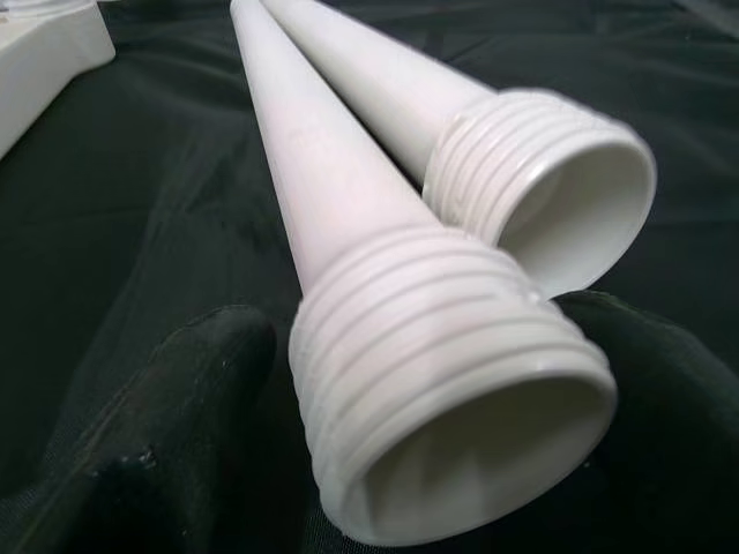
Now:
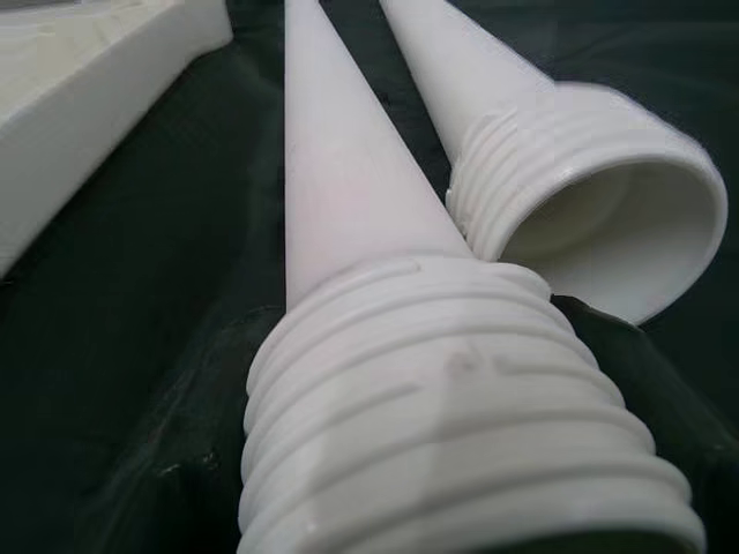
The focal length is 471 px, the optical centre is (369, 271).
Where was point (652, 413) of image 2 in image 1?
on the gripper
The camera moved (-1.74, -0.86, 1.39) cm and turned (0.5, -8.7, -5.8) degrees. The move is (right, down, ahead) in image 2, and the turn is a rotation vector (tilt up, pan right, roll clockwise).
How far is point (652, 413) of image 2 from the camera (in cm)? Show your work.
In image 1: it moves with the camera, so can't triangulate
Depth by eye ≈ 6.4 cm
